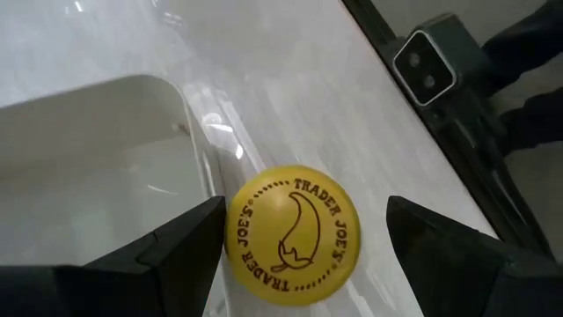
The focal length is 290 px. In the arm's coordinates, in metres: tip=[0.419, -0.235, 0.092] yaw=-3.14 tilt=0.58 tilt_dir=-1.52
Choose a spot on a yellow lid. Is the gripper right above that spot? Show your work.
Yellow lid: at (292, 242)
Going straight down, the gripper lands at: (309, 210)
Error right in the picture ~ -0.007 m
Error up in the picture ~ -0.011 m
Picture right, in the arm's axes = (cos(yaw), sin(yaw)) = (cos(-3.14), sin(-3.14)) = (-1.000, -0.002)
Picture up, in the arm's axes = (-sin(yaw), cos(yaw)) = (0.002, -1.000)
Move = error right * picture right + error up * picture up = -0.007 * (-1.000, -0.002) + (-0.011) * (0.002, -1.000) = (0.007, 0.011) m
Target = tip + move = (0.419, -0.235) + (0.007, 0.011) = (0.426, -0.224) m
Length of the move = sqrt(0.007**2 + 0.011**2) = 0.013 m
Lined up (within 0.02 m)? 0.013 < 0.02, so yes
